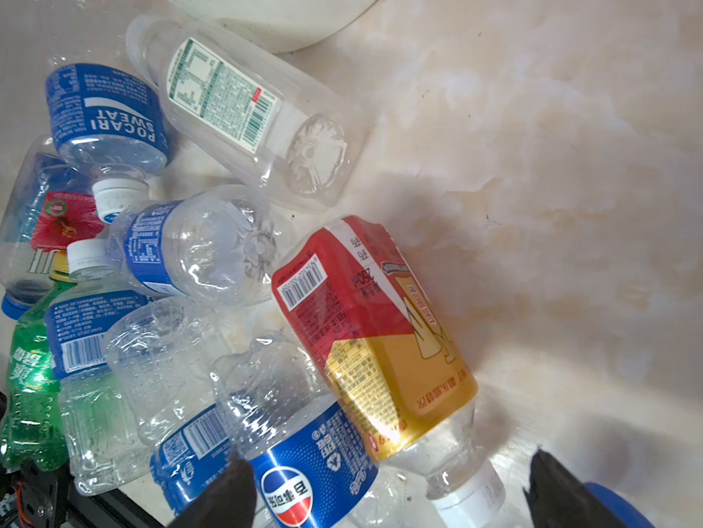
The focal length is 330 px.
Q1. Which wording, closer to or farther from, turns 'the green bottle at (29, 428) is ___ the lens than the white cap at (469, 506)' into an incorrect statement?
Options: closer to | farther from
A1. closer to

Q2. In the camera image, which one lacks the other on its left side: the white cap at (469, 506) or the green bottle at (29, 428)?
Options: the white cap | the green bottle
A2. the green bottle

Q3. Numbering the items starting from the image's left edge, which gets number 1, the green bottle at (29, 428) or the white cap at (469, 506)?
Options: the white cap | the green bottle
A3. the green bottle

